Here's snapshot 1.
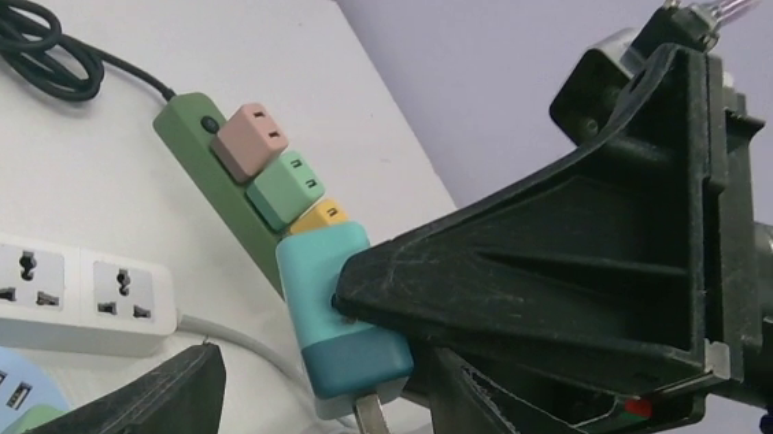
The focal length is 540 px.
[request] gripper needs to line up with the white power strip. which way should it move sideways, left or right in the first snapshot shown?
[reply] Left
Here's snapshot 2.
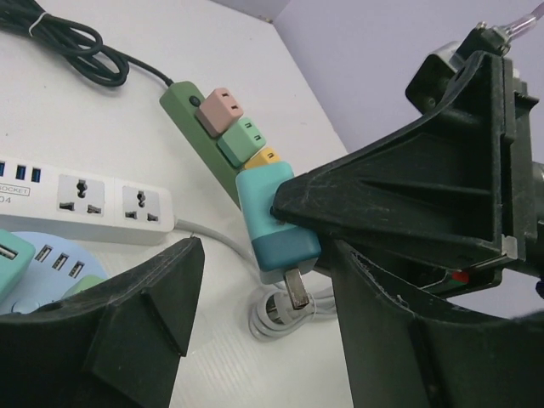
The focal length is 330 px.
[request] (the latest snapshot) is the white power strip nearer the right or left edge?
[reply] Left
